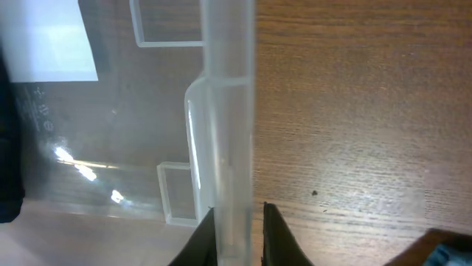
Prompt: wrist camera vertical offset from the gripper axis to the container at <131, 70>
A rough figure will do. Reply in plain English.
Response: Relative to where the jaws point in the wrist view, the container at <131, 70> is 36 millimetres up.

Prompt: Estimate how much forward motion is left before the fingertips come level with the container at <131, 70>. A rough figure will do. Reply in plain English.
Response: The along-axis distance from the fingertips to the container at <131, 70> works out to 126 millimetres.

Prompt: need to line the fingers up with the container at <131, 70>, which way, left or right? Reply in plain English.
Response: Relative to the gripper, the container at <131, 70> is on the left.

